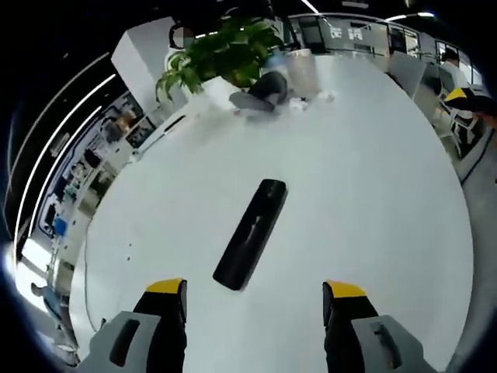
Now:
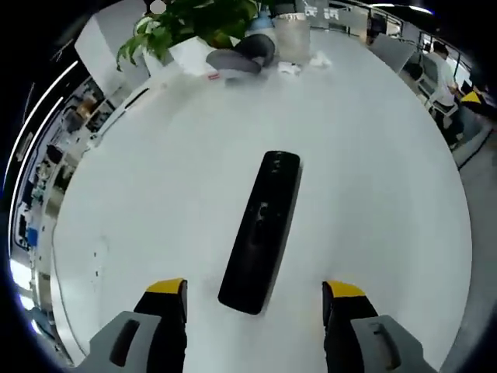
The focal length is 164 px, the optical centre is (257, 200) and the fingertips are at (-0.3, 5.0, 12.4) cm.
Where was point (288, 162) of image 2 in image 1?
[277, 187]
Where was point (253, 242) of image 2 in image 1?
[247, 242]
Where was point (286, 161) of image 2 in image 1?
[276, 187]
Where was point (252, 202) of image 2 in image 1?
[247, 217]
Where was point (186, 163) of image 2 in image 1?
[209, 184]
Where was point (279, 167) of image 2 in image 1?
[273, 192]
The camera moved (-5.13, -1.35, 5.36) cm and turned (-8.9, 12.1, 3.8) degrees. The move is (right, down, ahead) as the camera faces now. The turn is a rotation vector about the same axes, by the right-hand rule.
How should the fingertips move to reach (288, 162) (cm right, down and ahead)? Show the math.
Match in image 1: (277, 187)
Lens distortion: small
Corrected for the turn = (277, 187) rotated by (8.9, -12.1, -3.8) degrees = (240, 161)
Disparity in x = 240 - 288 = -48 px
Pixels from centre = 240 - 257 = -17 px
Depth = (focal length × move right - pixels from centre × move ahead) / disparity = (164 × (-5.13) - (-17) × 5.36) / (-48) = (-841.32 - (-91.12)) / (-48) = -750.2 / (-48) = 15.6 cm
Right of the camera ≈ 3.0 cm
Down from the camera ≈ -3.8 cm
From the fingertips = (right, down, depth) - fingertips = (3.0, -3.8, 15.6) - (-0.3, 5.0, 12.4) = (3.3, -8.8, 3.2) cm
Would closing now pinch that exact spot? no
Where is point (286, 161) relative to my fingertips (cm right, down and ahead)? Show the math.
Match in image 1: (276, 187)
Lens distortion: small
Corrected for the turn = (276, 187) rotated by (8.9, -12.1, -3.8) degrees = (239, 161)
Disparity in x = 239 - 286 = -47 px
Pixels from centre = 239 - 257 = -18 px
Depth = (focal length × move right - pixels from centre × move ahead) / disparity = (164 × (-5.13) - (-18) × 5.36) / (-47) = (-841.32 - (-96.48)) / (-47) = -744.84 / (-47) = 15.8 cm
Right of the camera ≈ 2.9 cm
Down from the camera ≈ -3.9 cm
From the fingertips = (right, down, depth) - fingertips = (2.9, -3.9, 15.8) - (-0.3, 5.0, 12.4) = (3.2, -8.9, 3.4) cm
Would closing now pinch that exact spot? no
